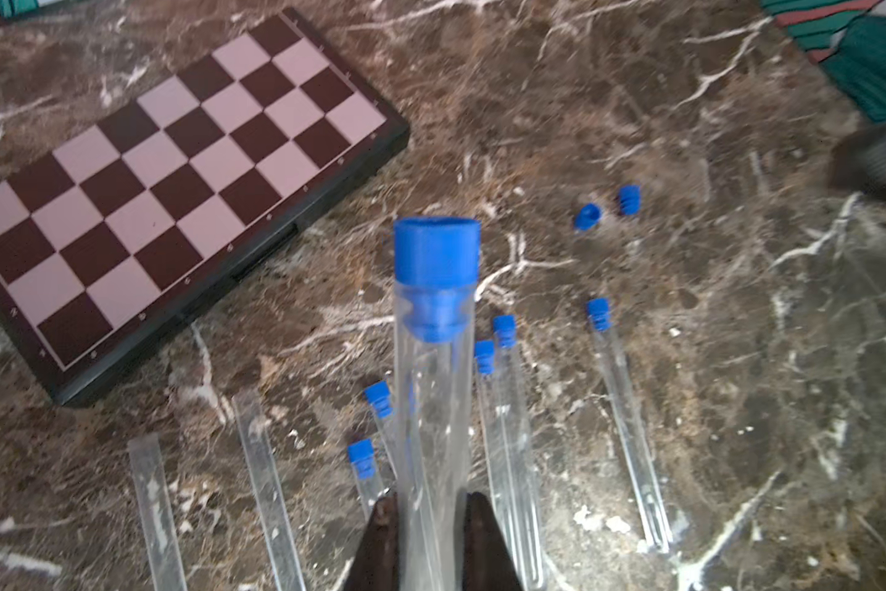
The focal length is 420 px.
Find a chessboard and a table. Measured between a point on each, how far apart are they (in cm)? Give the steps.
Chessboard: pixel (173, 188), depth ≈ 28.3 cm
Table: pixel (769, 398), depth ≈ 30.9 cm
Difference in the image plane ≈ 45.2 cm
Depth difference = 30.9 - 28.3 = 2.6 cm
Total distance = √(difference in the image plane² + depth difference²) = √(45.2² + 2.6²) = 45.3 cm
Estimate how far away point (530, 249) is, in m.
0.329
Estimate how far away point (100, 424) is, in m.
0.260
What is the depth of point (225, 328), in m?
0.286
